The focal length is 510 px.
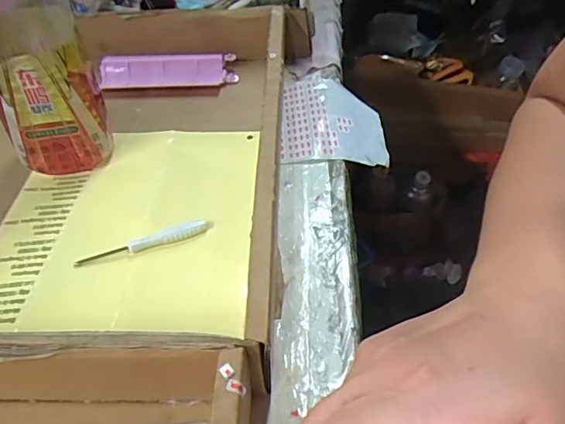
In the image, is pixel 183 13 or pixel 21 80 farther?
pixel 183 13

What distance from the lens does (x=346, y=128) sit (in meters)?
0.430

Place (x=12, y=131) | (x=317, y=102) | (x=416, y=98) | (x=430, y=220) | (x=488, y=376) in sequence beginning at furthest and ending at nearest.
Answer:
(x=430, y=220), (x=416, y=98), (x=317, y=102), (x=12, y=131), (x=488, y=376)

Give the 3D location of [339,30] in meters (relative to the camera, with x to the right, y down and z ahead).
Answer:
(0.064, -0.205, 0.573)

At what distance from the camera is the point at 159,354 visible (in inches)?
9.07

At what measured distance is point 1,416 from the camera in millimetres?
261

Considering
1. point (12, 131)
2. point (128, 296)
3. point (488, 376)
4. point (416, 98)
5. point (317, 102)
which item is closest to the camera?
point (488, 376)

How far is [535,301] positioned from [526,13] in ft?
3.683

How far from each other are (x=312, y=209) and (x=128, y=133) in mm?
170

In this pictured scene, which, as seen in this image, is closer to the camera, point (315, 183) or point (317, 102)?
point (315, 183)

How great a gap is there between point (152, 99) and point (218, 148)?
0.305 ft

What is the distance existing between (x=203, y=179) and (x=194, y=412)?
174 millimetres

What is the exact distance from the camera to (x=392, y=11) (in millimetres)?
896

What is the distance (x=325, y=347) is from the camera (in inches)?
11.42

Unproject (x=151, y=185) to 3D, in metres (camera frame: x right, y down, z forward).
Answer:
(-0.095, -0.019, 0.367)

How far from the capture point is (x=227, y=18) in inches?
18.21

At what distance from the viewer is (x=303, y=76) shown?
476mm

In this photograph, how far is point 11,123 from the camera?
1.137 feet

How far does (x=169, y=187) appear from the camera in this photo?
0.365m

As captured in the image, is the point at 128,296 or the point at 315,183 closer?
the point at 128,296

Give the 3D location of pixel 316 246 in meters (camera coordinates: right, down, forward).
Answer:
(0.023, 0.023, 0.341)

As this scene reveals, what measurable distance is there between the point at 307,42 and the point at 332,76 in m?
0.041

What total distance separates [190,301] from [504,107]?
2.549 feet
